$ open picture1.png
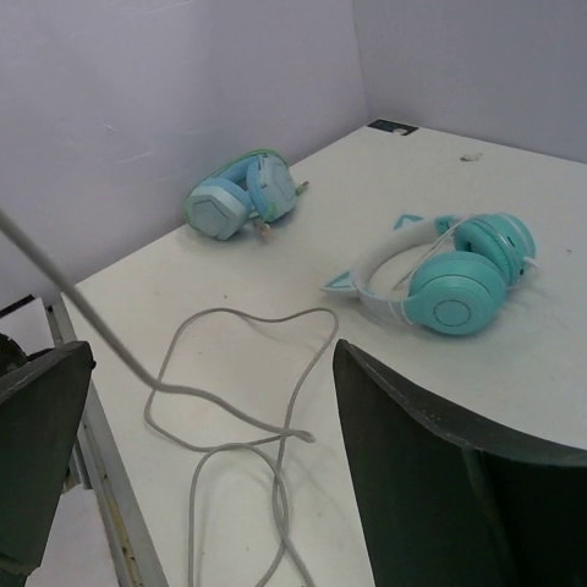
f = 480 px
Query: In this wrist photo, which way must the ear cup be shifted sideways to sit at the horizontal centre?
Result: left
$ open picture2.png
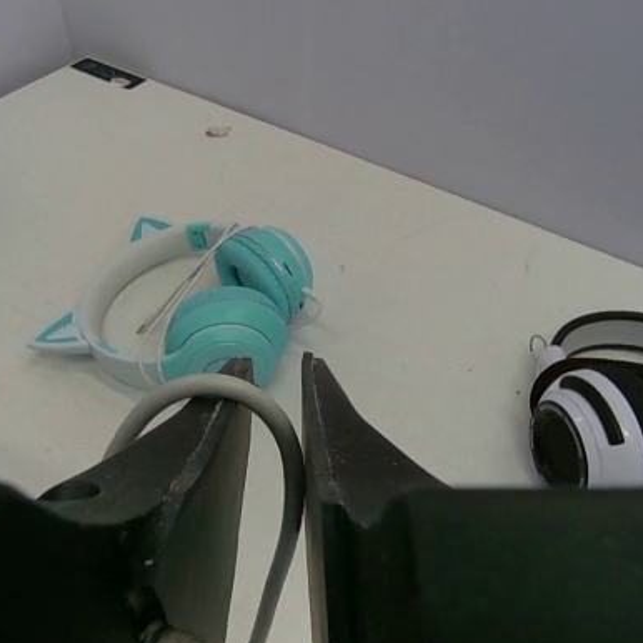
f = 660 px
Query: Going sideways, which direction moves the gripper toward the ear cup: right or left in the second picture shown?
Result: left
